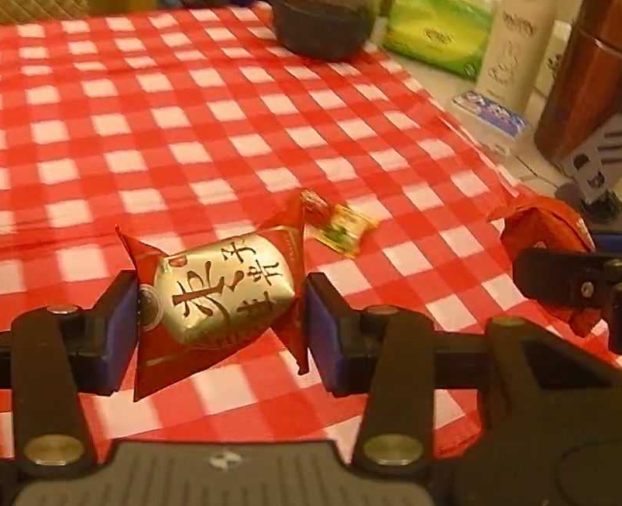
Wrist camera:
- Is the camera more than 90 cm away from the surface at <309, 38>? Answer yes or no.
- no
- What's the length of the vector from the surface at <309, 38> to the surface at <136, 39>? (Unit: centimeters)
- roughly 20.3 cm
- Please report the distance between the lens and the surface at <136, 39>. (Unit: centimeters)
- 61.5 cm or so.
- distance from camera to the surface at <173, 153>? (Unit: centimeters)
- Looks like 46.8 cm.
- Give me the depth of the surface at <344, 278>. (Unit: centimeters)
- About 40.5 cm.
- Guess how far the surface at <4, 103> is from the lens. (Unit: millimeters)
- About 466 mm.
